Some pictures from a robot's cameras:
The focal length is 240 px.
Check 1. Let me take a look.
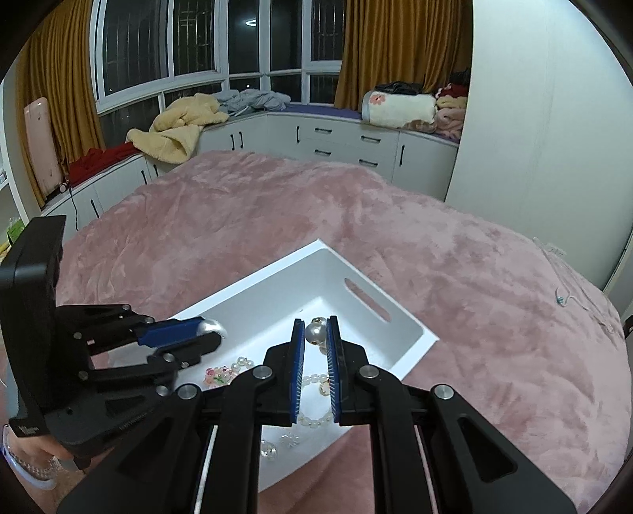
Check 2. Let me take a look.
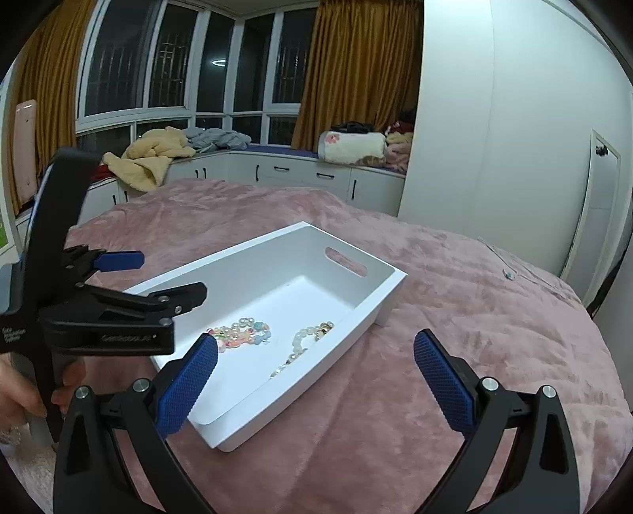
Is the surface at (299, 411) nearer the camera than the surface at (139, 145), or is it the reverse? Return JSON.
{"estimate": "surface at (299, 411)"}

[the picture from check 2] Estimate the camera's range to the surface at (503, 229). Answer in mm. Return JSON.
{"estimate_mm": 1048}

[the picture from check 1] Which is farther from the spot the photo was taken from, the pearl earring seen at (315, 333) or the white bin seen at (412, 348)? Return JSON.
{"estimate": "white bin"}

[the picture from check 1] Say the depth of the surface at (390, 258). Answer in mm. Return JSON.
{"estimate_mm": 417}

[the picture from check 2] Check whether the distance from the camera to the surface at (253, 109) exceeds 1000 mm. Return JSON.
{"estimate": true}

